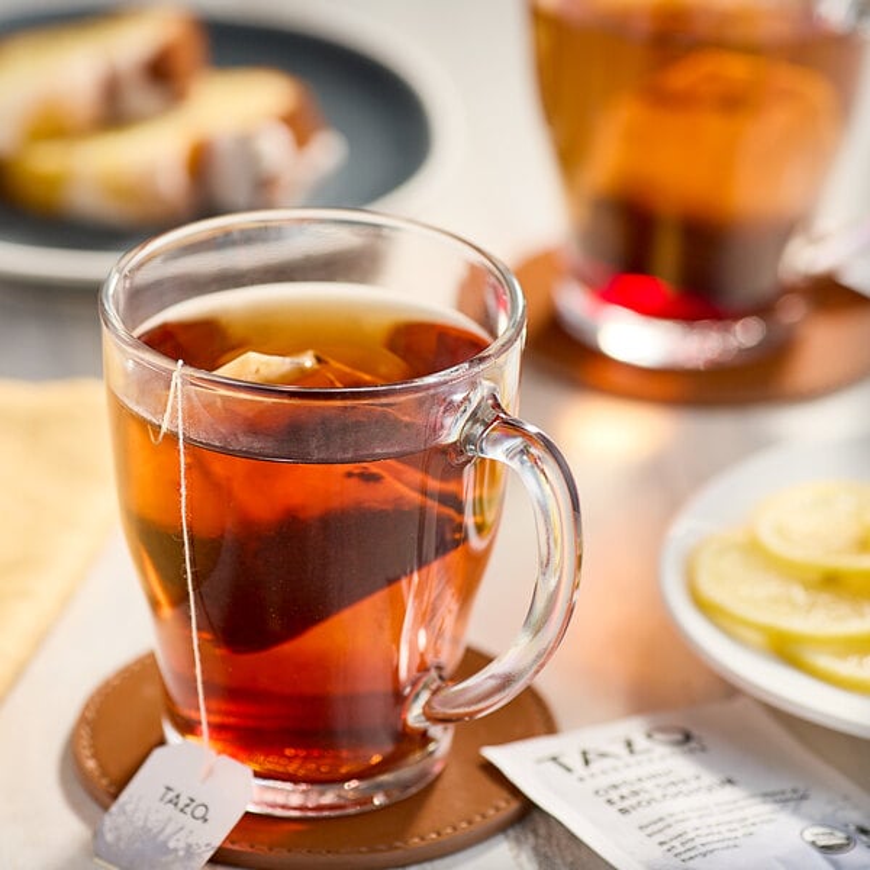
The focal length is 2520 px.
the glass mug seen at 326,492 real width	0.090 metres
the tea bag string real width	0.001 metres
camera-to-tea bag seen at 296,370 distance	0.508 metres
